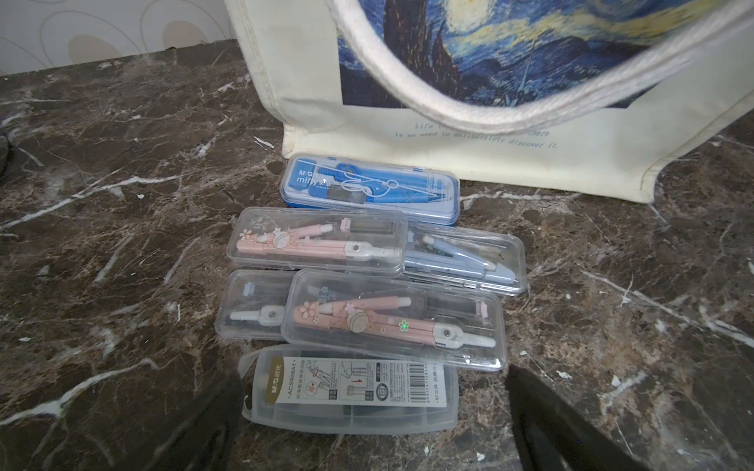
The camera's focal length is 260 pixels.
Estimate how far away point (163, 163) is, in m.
0.26
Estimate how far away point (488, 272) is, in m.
0.21
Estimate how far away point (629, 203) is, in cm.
25.1
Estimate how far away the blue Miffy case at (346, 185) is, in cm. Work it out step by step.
Real size ≈ 15.8 cm
Opposite edges: (282, 177), (459, 199)
Size in pixels = √((459 - 282)² + (199 - 177)²) = 178 px
Distance from the camera = focal length · real size / size in pixels = 260 · 15.8 / 178 = 23.1 cm
